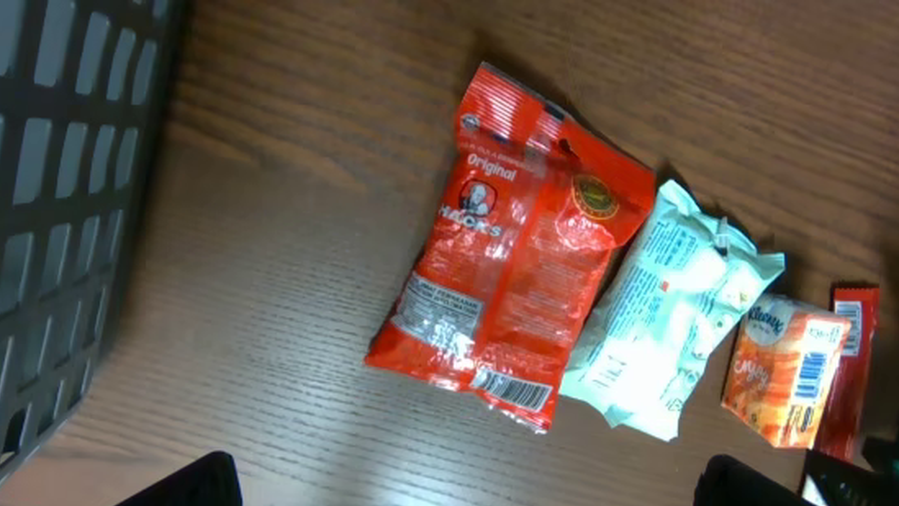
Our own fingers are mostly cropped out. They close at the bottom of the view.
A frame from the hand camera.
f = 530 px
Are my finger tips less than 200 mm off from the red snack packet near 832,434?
Nope.
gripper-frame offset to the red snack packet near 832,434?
233 mm to the right / 153 mm down / 189 mm forward.
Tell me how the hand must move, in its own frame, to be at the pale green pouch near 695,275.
124 mm to the right / 42 mm down / 188 mm forward.
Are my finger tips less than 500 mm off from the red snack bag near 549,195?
Yep.
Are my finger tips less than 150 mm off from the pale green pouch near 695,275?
Nope.
